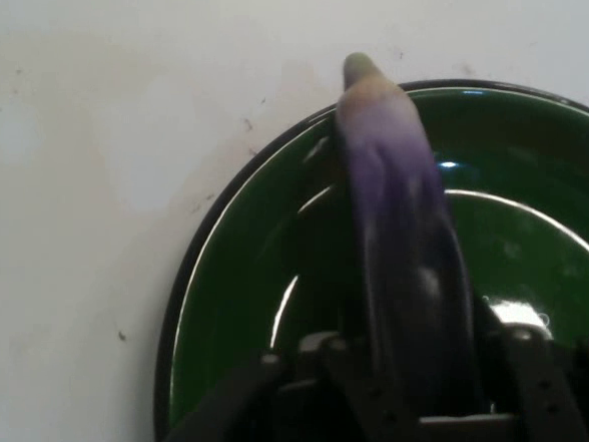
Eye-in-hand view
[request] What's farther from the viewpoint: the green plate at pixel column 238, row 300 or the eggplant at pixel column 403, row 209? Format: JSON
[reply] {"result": "green plate"}
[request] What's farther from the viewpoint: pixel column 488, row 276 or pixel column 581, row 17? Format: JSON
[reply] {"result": "pixel column 581, row 17"}
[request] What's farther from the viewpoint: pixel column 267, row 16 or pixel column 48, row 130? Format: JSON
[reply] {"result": "pixel column 267, row 16"}
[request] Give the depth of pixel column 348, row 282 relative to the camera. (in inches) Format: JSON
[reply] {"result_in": 9.1}
